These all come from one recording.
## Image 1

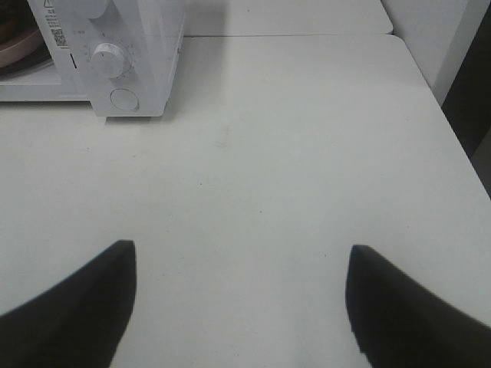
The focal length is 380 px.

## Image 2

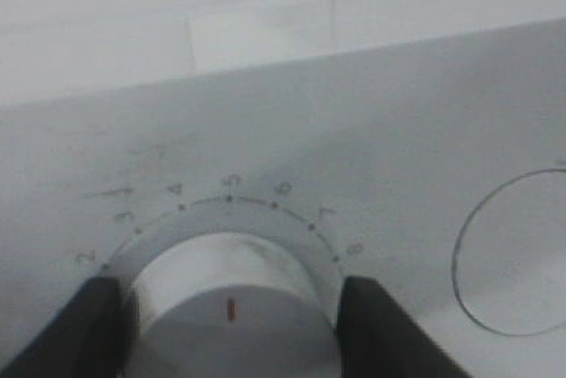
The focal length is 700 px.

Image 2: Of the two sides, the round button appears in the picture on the right.
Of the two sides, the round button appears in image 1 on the left.
